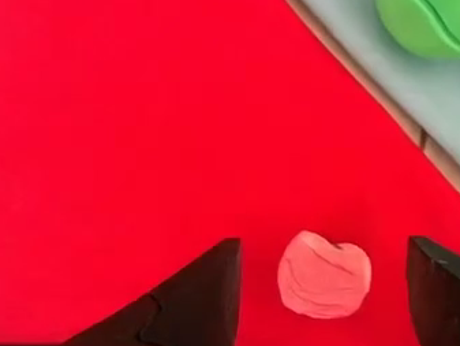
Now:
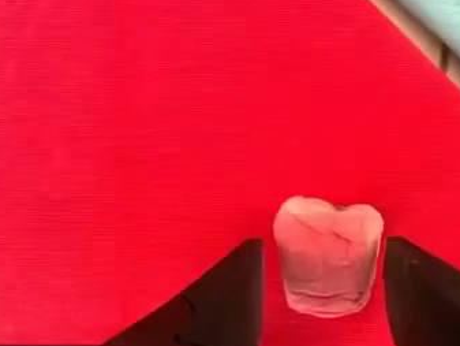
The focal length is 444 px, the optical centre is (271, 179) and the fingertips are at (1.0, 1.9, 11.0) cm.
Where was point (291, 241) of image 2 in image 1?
[298, 266]
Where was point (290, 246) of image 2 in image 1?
[297, 266]
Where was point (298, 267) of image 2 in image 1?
[304, 281]
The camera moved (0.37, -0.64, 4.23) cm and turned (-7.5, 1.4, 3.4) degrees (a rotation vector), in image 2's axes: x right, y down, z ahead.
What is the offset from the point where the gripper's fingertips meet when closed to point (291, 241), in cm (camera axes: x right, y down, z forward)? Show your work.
Match in image 1: (298, 266)
Lens distortion: small
Corrected for the turn = (298, 266) rotated by (7.5, -1.4, -3.4) degrees = (290, 205)
Parallax in y = 205 - 241 = -36 px
Pixels from centre = 205 - 179 = 26 px
Depth = (focal length * move down - pixels from centre * move ahead) / parallax = (444 * (-0.64) - 26 * 4.23) / (-36) = (-284.16 - 109.98) / (-36) = -394.14 / (-36) = 10.9 cm
Right of the camera = (x - centre x) * depth / focal length = (291 - 271) * 10.9 / 444 = 0.5 cm
Down from the camera = (y - centre y) * depth / focal length = (241 - 179) * 10.9 / 444 = 1.5 cm
From the fingertips = (right, down, depth) - fingertips = (0.5, 1.5, 10.9) - (1.0, 1.9, 11.0) = (-0.5, -0.4, -0.1) cm
Would closing now pinch that exact spot? yes
